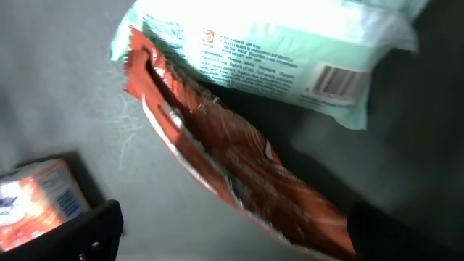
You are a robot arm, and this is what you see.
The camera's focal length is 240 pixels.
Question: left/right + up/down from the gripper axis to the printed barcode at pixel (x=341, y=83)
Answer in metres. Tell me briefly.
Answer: It's 0.045 m right and 0.047 m up.

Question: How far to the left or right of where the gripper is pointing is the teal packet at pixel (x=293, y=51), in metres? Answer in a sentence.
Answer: The lateral offset of the teal packet at pixel (x=293, y=51) from the gripper fingertips is 0.023 m right.

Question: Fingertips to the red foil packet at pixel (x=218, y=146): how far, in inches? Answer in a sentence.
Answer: The distance from the fingertips to the red foil packet at pixel (x=218, y=146) is 1.2 in.

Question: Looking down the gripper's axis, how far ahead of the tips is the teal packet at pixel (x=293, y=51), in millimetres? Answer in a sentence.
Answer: In the pointing direction, the distance still to close between the jaws and the teal packet at pixel (x=293, y=51) is 21 mm.

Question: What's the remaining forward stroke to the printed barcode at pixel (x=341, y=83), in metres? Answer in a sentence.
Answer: Counting only the direction the gripper points, the printed barcode at pixel (x=341, y=83) is ahead of the jaw tips by 0.025 m.

